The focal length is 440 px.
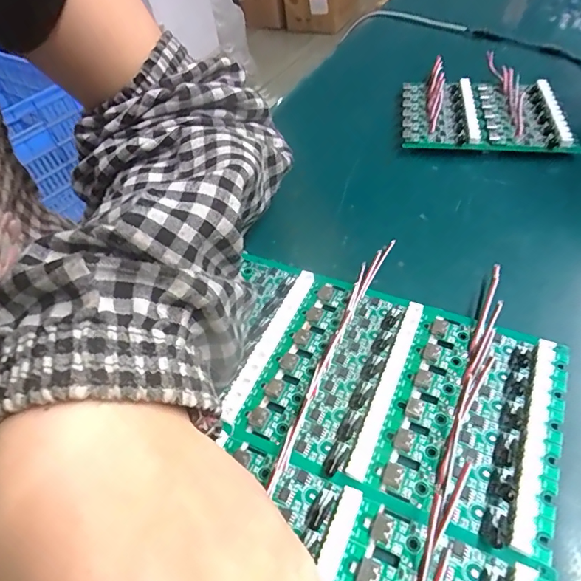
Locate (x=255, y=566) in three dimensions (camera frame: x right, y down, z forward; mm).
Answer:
(-9, 75, 119)

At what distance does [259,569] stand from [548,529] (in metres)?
0.12

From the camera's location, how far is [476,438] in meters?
0.19

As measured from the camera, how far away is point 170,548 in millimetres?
111

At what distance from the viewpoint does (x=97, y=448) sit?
12.0 cm

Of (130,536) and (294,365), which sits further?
(294,365)

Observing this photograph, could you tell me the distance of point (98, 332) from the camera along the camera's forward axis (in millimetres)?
138

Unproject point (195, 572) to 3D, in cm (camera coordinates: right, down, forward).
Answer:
(-2.4, 7.0, 11.0)

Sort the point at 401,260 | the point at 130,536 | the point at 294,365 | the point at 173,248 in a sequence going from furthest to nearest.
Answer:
the point at 401,260, the point at 294,365, the point at 173,248, the point at 130,536

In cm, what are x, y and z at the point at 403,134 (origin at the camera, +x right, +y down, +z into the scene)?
(9.0, -12.4, 34.5)

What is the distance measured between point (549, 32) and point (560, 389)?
335 millimetres

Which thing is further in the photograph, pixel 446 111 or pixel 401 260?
pixel 446 111

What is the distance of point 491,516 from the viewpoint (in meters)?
0.17

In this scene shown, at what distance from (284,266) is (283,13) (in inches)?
101.74

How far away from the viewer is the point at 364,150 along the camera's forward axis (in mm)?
365

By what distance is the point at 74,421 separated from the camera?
123 millimetres

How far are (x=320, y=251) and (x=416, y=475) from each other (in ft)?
0.47

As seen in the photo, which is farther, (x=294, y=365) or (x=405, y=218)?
(x=405, y=218)

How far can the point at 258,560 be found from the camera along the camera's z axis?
0.12 meters

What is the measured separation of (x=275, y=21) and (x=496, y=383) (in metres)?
2.67

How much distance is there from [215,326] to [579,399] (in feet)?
0.54

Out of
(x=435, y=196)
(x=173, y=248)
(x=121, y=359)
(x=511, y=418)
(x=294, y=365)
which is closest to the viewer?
(x=121, y=359)

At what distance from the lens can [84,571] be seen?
0.10 meters
